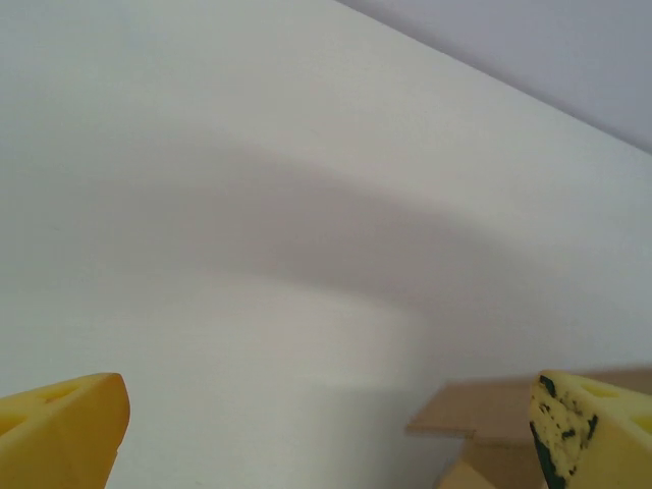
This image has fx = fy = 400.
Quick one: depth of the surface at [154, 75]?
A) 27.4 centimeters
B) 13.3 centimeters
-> A
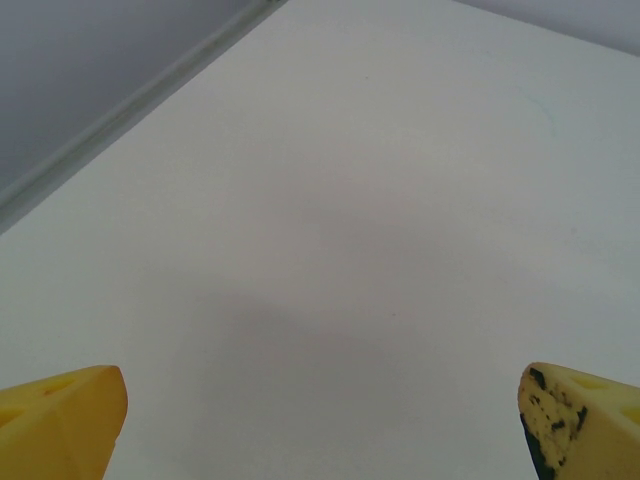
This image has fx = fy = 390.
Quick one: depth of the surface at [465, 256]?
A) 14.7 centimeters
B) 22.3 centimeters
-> B
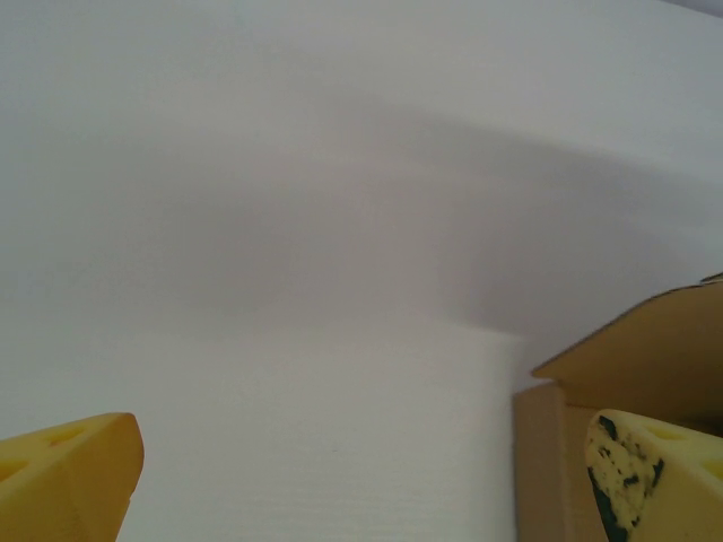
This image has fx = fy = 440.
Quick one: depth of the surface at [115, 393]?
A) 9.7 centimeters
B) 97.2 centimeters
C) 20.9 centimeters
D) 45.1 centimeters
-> C
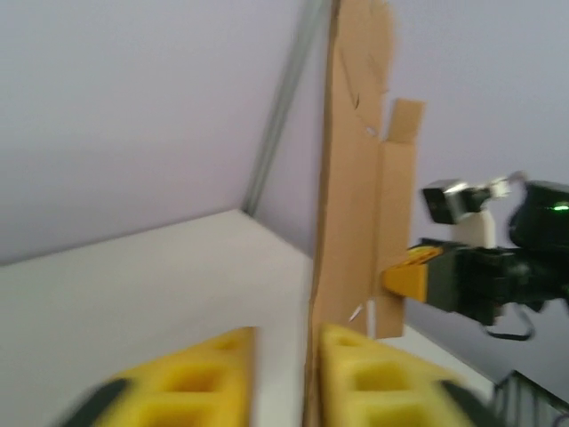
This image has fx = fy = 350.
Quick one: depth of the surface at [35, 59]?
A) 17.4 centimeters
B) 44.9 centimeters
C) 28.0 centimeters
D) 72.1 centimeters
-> B
